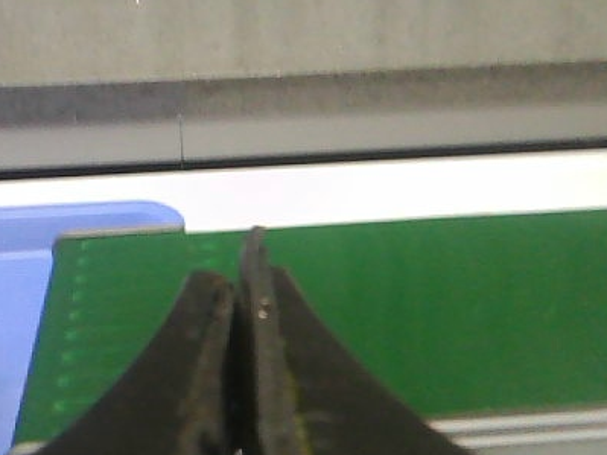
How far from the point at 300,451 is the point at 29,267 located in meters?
0.492

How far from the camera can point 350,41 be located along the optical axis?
2.105ft

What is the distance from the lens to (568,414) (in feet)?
1.196

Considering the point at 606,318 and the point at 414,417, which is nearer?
the point at 414,417

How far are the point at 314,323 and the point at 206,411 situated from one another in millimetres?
21

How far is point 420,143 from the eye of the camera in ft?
2.137

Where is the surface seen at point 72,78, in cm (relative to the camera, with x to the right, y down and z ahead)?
(-18.2, -11.7, 56.9)

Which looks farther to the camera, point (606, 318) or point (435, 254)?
point (435, 254)

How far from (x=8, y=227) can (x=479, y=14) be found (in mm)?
458

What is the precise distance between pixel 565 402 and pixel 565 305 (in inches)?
2.63

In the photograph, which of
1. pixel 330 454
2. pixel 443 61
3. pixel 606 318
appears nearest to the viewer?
pixel 330 454

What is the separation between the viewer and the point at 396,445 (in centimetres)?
7.3

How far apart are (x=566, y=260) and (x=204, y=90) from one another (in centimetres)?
29.4

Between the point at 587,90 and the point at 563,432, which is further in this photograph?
the point at 587,90

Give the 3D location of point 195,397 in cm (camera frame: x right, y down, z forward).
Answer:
(-1.2, 1.8, 8.1)

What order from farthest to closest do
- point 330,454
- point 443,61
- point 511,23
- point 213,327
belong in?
point 511,23, point 443,61, point 213,327, point 330,454

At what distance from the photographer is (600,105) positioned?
0.652m

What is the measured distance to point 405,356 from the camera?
0.382 metres

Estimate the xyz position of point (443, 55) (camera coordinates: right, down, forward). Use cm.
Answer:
(11.6, -14.2, 61.9)

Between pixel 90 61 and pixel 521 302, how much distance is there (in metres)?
0.382

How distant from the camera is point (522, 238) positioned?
1.508 feet

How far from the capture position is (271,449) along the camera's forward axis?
0.076 m

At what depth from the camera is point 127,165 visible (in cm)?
62.7
